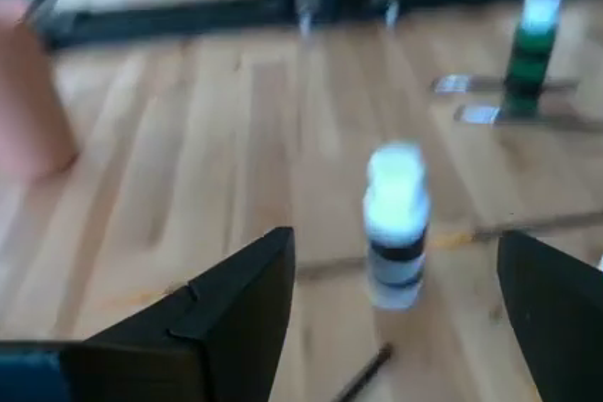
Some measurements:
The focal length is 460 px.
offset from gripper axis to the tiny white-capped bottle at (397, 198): 0.9 centimetres right, 2.8 centimetres down
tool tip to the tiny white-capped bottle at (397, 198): 11.1 centimetres
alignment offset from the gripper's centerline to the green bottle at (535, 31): 13.1 centimetres right, 4.1 centimetres up
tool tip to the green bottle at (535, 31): 31.9 centimetres
